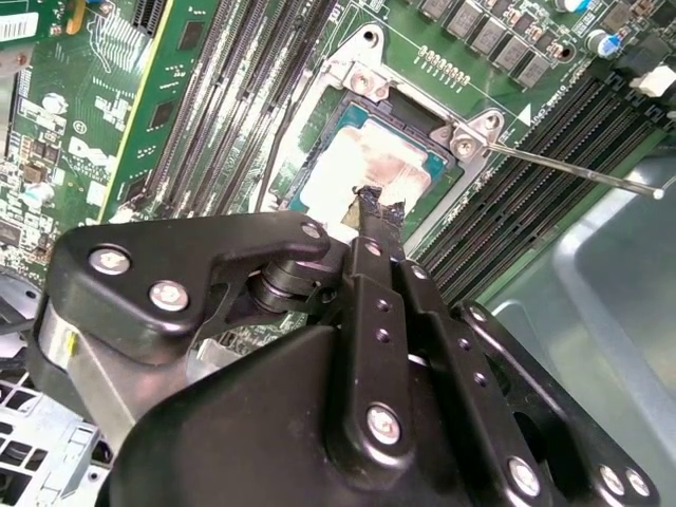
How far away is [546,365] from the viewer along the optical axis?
0.167 meters

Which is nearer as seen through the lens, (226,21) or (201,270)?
(201,270)

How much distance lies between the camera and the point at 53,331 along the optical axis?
0.072 m

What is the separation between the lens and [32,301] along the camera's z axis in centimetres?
23.9

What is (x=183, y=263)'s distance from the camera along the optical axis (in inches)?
3.12

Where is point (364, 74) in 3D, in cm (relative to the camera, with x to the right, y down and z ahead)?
(1.0, -6.2, 14.6)

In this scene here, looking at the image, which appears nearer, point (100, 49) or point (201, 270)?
point (201, 270)

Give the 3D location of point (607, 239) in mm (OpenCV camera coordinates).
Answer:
(113, -5, 172)

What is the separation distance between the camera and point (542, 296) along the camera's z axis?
0.187 meters

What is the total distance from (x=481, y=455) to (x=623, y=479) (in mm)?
36

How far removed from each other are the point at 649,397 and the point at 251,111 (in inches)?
6.56

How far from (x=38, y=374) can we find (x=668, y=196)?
0.204 metres

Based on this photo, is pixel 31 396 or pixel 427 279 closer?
pixel 427 279

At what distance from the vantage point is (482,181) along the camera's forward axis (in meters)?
0.175

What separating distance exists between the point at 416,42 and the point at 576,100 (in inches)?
2.45

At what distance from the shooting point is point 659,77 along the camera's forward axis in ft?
0.438

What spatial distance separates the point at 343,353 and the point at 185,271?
0.033m

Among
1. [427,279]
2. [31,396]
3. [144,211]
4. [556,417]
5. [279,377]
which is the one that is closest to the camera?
[279,377]

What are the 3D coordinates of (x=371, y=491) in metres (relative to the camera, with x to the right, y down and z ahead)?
(0.005, 0.034, 0.060)

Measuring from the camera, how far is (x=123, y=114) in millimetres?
164

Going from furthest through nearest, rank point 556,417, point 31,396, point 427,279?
point 31,396 > point 427,279 > point 556,417

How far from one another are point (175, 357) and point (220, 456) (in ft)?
0.075

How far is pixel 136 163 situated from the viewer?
0.152 meters
